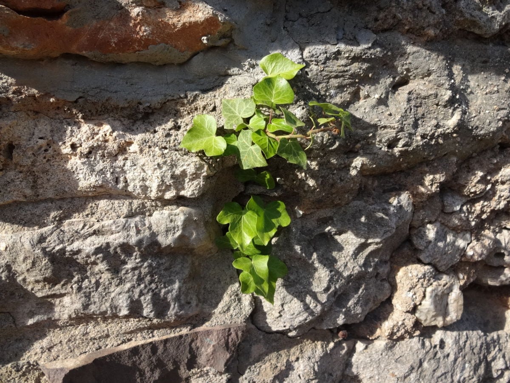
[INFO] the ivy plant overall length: 27.5 cm
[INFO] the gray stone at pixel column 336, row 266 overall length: 25.5 cm
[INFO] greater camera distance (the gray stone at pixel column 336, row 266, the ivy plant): the gray stone
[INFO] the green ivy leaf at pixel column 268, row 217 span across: 4.9 cm
